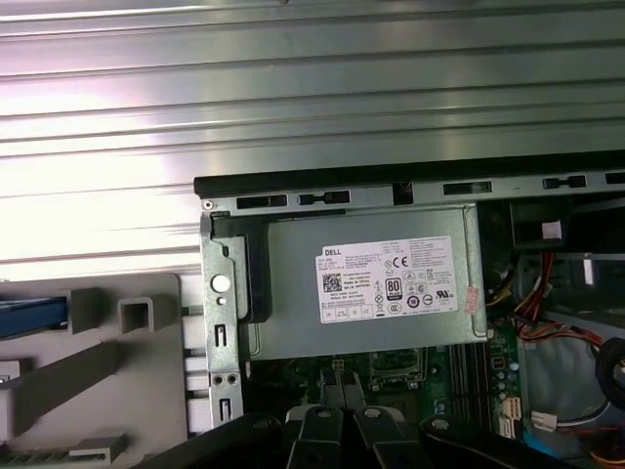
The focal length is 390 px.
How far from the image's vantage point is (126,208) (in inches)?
14.71

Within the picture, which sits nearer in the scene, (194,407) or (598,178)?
(598,178)

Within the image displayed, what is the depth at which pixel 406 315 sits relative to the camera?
0.216m

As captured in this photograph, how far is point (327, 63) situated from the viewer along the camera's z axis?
0.383 meters

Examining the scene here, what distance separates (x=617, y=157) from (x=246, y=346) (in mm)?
231

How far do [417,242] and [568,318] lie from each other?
0.179 metres

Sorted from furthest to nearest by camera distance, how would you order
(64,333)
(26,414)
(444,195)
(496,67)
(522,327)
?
1. (496,67)
2. (64,333)
3. (522,327)
4. (26,414)
5. (444,195)

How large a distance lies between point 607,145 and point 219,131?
39.0 centimetres

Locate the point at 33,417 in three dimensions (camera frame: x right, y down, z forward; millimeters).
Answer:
(-178, 114, 244)

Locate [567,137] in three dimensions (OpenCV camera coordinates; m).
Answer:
(0.257, -0.103, 0.385)

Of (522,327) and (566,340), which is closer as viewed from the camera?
(522,327)

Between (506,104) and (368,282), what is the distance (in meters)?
0.284

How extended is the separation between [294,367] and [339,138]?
22.2cm

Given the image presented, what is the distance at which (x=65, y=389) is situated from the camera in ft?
0.930

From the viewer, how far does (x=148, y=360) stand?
1.192 feet

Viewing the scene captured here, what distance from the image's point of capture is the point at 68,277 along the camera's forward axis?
37.0 cm

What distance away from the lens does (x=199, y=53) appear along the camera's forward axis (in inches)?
15.01

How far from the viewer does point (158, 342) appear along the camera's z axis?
0.364 metres

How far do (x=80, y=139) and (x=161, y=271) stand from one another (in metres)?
0.153

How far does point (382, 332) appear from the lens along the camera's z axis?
21.6cm

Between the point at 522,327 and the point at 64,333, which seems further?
the point at 64,333

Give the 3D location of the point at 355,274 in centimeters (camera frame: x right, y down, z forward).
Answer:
(2.4, 1.9, 21.6)

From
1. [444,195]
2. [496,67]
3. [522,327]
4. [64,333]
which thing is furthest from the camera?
[496,67]
